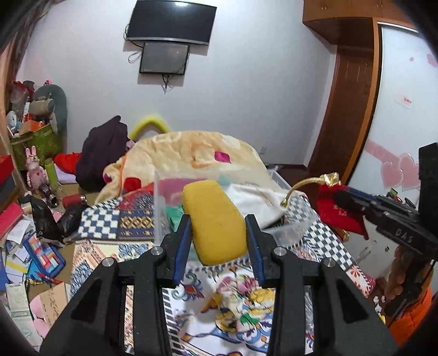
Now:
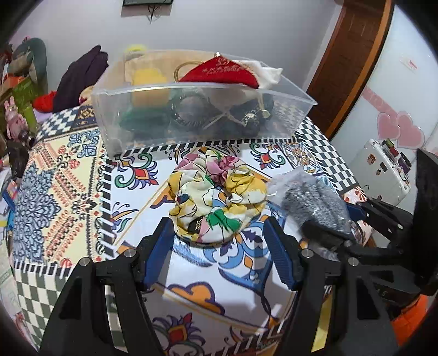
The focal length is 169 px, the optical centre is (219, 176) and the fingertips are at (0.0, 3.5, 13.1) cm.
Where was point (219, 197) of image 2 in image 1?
[245, 302]
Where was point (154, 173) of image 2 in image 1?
[200, 289]
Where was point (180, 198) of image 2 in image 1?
[222, 309]
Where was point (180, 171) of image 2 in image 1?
[221, 292]
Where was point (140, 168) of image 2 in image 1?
[189, 285]
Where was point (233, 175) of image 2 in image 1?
[255, 290]
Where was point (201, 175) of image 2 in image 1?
[234, 294]
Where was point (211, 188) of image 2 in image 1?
[241, 300]
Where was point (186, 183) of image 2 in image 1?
[226, 300]
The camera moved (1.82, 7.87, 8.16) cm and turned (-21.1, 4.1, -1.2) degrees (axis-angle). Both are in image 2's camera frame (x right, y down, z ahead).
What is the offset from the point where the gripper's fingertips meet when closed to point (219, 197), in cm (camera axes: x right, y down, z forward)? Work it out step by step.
In image 1: (245, 302)
Lens distortion: too large to triangulate
Estimated depth ~ 15.2 cm
Right of the camera = (x - centre x) * depth / focal length = (219 - 219) * 15.2 / 169 = 0.0 cm
Down from the camera = (y - centre y) * depth / focal length = (197 - 176) * 15.2 / 169 = 1.9 cm
Offset = (right, down, depth) - fingertips = (0.0, 1.9, 15.2) - (0.0, 3.5, 13.1) = (0.0, -1.6, 2.1) cm
Between the fingers? no
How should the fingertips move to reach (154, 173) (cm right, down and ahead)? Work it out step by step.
In image 1: (200, 289)
Lens distortion: too large to triangulate
Estimated depth ~ 15.3 cm
Right of the camera ~ -6.2 cm
Down from the camera ~ -0.3 cm
Offset = (right, down, depth) - fingertips = (-6.2, -0.3, 15.3) - (0.0, 3.5, 13.1) = (-6.2, -3.8, 2.2) cm
Between the fingers? no
